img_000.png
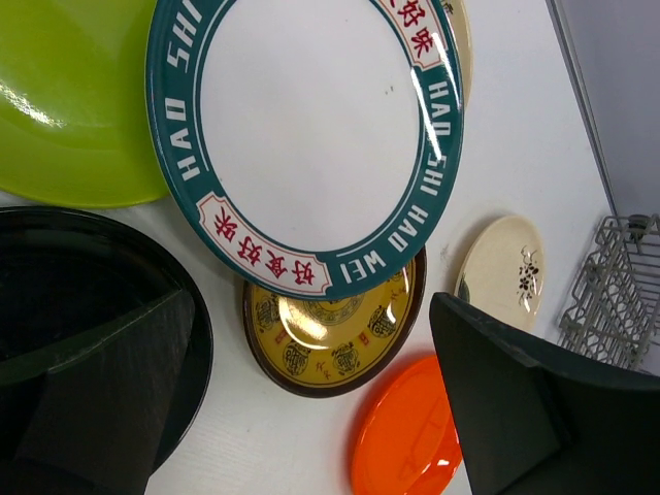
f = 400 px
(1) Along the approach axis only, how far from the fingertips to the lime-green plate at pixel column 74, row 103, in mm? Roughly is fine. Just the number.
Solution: 80
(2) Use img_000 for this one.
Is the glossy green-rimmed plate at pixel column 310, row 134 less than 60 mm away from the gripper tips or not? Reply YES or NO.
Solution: NO
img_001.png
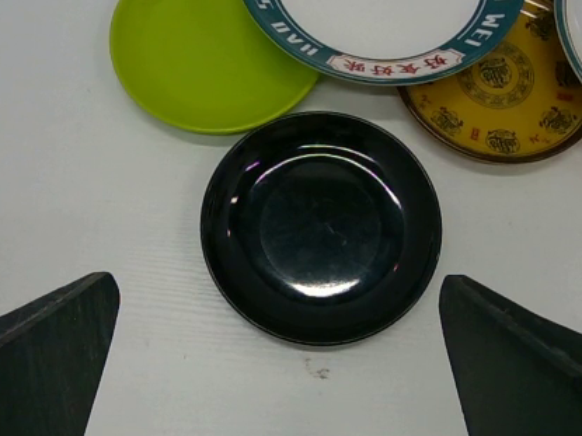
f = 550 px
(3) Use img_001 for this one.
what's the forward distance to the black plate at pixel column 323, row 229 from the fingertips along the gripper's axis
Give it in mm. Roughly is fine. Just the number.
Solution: 137
